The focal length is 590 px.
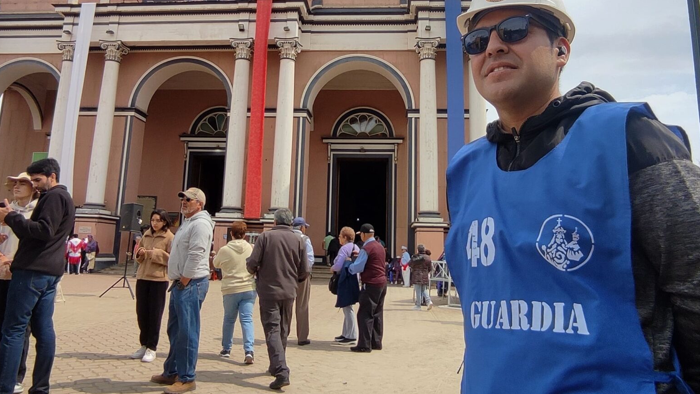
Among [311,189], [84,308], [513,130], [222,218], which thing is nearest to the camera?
[513,130]

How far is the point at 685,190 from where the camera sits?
46.3 inches

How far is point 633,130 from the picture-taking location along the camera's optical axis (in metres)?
1.24

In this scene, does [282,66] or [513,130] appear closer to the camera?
[513,130]

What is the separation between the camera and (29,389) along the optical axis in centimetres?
438

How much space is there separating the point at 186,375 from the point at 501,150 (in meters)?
4.22

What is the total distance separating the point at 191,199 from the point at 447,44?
13307 millimetres

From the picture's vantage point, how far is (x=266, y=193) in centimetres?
1759

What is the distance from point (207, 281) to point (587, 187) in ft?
15.4

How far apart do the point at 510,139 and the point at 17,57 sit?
2128cm

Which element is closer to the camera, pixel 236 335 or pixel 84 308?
pixel 236 335

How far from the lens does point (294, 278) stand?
6284mm

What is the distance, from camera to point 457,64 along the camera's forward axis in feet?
54.6

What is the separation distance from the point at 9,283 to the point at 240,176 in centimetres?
1278

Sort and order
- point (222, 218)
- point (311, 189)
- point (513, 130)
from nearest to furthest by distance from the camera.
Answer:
point (513, 130) < point (222, 218) < point (311, 189)

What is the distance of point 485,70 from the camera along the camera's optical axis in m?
1.56

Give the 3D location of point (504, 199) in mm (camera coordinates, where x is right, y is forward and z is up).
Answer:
(356, 1379, -3)

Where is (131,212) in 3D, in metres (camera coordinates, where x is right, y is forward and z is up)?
(-5.65, 14.98, -0.39)

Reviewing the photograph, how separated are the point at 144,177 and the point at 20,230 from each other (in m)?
17.7

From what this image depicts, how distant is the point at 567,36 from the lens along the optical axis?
1.60 metres

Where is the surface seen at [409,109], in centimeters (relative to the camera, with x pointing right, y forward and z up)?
(178, 1751, 264)

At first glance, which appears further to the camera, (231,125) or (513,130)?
(231,125)

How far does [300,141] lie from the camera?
1760cm
